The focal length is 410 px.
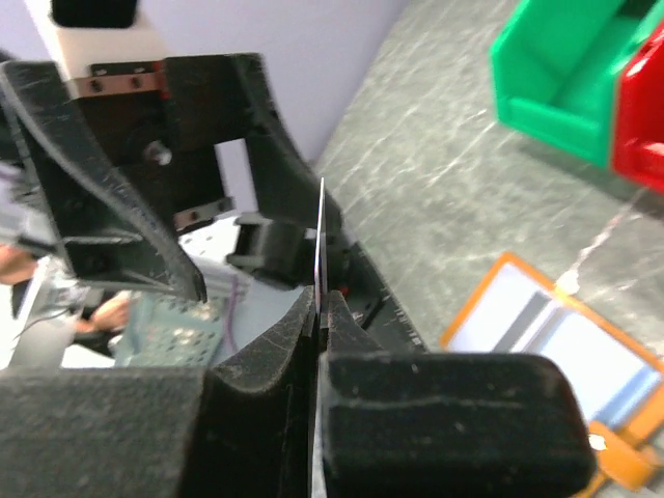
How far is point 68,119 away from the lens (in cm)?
17.1

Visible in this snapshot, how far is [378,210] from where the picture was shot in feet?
1.75

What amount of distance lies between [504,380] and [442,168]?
0.44 metres

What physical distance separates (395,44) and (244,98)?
18.55 inches

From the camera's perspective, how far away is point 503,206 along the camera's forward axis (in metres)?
0.37

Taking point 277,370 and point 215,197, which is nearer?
point 277,370

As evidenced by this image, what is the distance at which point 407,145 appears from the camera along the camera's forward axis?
522 mm

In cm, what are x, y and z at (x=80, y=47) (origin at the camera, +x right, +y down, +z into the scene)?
(-12.7, -9.7, 19.7)

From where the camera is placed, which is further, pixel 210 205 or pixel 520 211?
pixel 520 211

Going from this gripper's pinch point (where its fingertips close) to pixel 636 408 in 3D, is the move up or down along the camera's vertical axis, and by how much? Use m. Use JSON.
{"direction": "down", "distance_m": 0.079}

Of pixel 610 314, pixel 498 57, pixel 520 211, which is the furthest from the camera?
pixel 520 211

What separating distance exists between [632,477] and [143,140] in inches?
12.83

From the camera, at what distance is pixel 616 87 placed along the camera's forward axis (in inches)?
9.11

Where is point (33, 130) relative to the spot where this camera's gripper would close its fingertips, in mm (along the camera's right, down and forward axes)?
(-122, -64, 15)

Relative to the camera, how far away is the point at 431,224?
1.445ft

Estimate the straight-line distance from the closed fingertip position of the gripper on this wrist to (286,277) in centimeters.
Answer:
31.6

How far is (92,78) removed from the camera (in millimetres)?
197

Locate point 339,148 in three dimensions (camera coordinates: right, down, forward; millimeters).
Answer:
(0, -162, 683)

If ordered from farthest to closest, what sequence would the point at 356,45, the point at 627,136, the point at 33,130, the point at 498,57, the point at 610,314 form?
the point at 356,45
the point at 498,57
the point at 610,314
the point at 627,136
the point at 33,130

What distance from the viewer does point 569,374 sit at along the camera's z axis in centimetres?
27.0

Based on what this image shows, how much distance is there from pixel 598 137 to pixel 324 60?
1.664 feet

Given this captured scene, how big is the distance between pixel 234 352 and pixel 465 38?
65.1 cm

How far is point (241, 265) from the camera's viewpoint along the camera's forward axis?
17.95 inches

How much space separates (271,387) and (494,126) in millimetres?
418

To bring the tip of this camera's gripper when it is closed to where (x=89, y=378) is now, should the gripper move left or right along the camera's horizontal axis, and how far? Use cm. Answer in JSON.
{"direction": "left", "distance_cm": 1.7}

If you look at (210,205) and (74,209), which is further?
(210,205)

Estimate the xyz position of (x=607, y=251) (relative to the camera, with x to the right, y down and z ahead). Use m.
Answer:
(0.187, 0.004, 0.282)
